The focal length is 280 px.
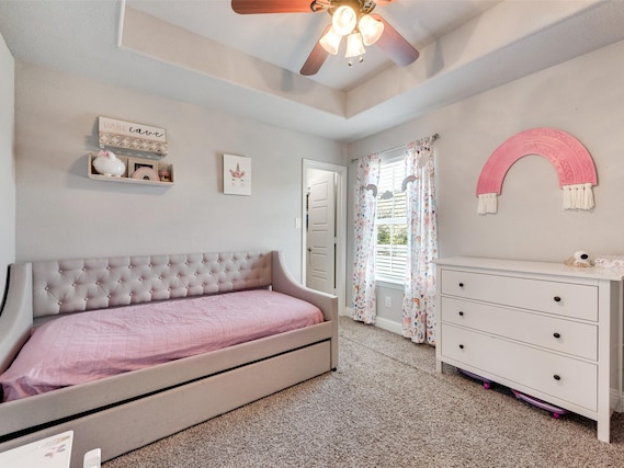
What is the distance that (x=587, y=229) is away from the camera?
2.03m

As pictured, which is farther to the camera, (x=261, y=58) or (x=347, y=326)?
(x=347, y=326)

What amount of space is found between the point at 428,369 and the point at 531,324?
2.97 feet

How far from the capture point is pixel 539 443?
5.29 ft

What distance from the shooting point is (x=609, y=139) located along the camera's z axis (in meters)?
1.95

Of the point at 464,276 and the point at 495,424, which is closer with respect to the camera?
the point at 495,424

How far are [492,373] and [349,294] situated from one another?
81.0 inches

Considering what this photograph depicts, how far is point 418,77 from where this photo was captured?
2405 mm

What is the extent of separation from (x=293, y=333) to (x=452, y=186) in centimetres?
204

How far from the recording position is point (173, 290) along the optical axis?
254cm

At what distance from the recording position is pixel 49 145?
2.10 meters

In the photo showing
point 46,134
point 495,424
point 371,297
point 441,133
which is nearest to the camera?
point 495,424

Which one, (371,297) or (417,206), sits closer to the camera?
(417,206)

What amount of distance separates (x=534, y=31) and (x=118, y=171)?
3.04m

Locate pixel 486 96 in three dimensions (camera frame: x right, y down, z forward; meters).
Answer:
(1.53, -1.20, 2.53)

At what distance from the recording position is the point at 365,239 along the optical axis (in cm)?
355

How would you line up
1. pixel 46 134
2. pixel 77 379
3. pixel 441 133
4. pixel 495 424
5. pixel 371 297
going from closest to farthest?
pixel 77 379 < pixel 495 424 < pixel 46 134 < pixel 441 133 < pixel 371 297

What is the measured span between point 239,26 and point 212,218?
1662 millimetres

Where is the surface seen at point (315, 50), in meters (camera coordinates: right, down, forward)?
(0.02, -1.16, 1.80)

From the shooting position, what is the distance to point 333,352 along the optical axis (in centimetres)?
239

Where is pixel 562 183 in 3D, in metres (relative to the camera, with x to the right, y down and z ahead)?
(1.83, -0.37, 2.12)

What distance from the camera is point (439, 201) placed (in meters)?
2.91

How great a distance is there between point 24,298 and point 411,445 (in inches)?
99.2
